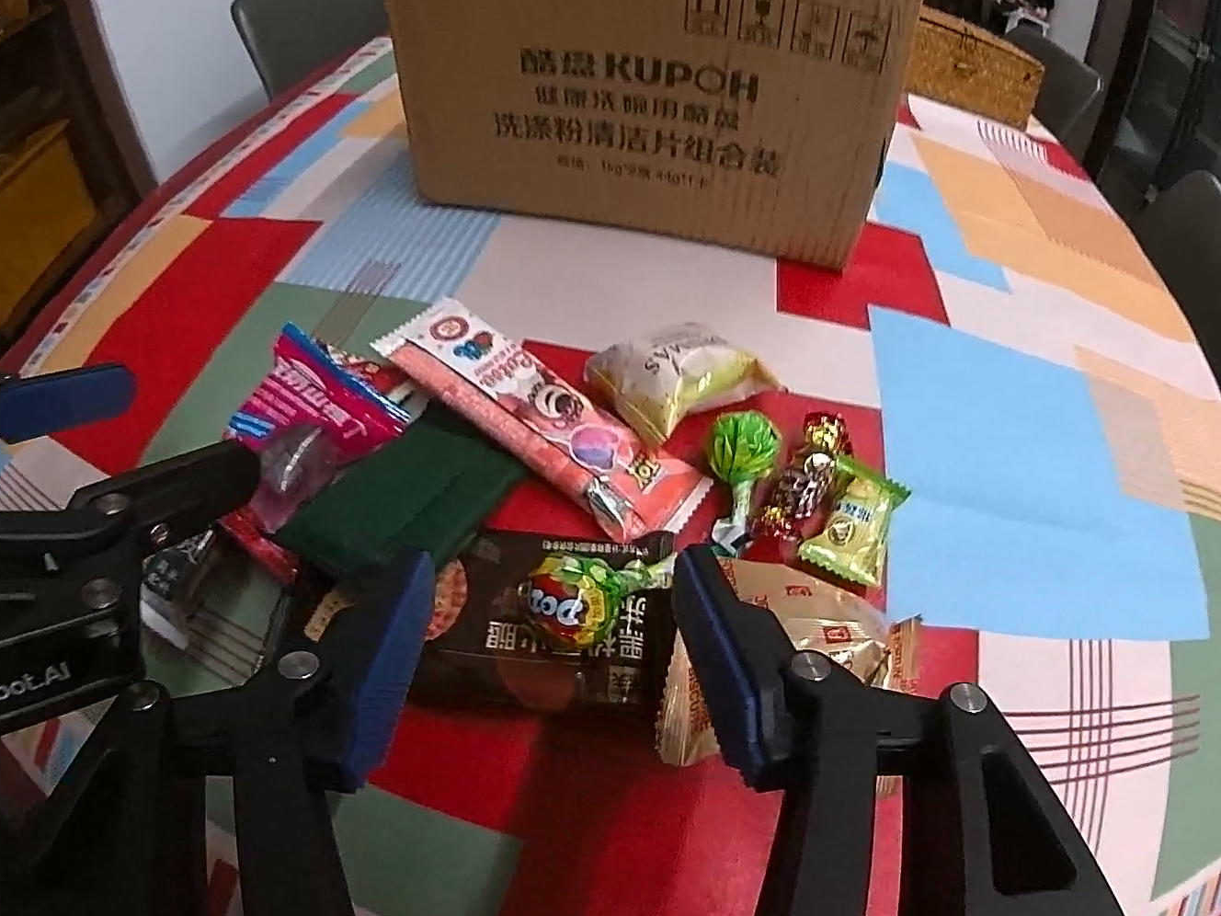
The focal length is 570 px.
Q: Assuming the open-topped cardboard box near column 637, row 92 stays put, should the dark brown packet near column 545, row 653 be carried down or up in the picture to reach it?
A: Up.
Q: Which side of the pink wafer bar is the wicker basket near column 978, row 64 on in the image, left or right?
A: Right.
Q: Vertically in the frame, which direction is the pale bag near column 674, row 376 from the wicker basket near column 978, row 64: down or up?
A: Down.
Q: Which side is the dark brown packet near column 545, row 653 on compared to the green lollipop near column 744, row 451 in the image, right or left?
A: Left.
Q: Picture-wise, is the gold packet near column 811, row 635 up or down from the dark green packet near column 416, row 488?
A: Down.
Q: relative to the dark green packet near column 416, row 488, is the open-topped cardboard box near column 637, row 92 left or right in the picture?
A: Right.
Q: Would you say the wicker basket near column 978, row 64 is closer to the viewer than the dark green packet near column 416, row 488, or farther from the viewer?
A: Farther.
